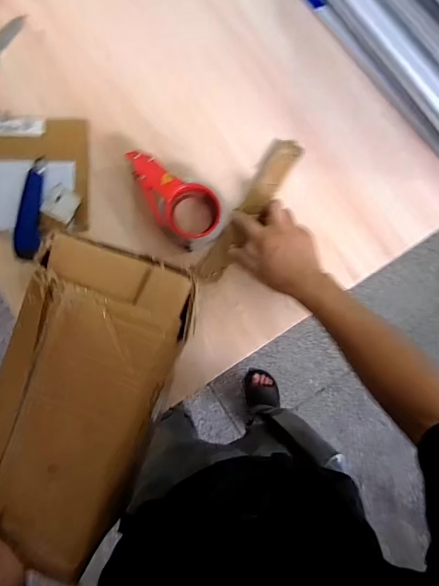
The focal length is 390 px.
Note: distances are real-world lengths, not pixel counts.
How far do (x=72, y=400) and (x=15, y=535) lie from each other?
0.127 meters

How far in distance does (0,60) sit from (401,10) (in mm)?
588

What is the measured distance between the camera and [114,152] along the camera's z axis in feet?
2.007

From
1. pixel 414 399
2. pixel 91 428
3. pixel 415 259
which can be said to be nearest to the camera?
pixel 91 428

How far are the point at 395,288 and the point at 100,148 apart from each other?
1.172 metres

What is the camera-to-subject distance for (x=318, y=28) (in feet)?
2.054

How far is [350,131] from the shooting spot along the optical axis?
2.080 feet

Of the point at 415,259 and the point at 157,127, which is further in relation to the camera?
the point at 415,259

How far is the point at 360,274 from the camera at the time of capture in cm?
61.4

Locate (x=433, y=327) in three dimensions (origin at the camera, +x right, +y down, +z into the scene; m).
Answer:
(0.767, 0.123, 1.412)

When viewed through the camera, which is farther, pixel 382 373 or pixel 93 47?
pixel 93 47

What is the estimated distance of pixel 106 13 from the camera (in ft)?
2.007

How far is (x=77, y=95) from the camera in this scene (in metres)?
0.614

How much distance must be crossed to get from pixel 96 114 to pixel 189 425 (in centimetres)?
88.9

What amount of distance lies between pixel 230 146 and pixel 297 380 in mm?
975

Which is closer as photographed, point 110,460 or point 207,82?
point 110,460

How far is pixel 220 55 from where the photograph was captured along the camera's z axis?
0.615m

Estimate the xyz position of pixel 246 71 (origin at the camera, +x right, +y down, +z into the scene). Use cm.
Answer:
(4.3, -34.5, 61.8)

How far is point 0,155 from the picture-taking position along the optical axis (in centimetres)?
59.7

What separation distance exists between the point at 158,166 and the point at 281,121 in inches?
8.55

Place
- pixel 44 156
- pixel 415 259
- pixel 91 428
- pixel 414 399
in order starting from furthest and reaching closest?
pixel 415 259
pixel 44 156
pixel 414 399
pixel 91 428

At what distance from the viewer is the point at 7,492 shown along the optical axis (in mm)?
345

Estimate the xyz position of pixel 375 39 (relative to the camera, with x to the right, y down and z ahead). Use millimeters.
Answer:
(230, -372, 582)
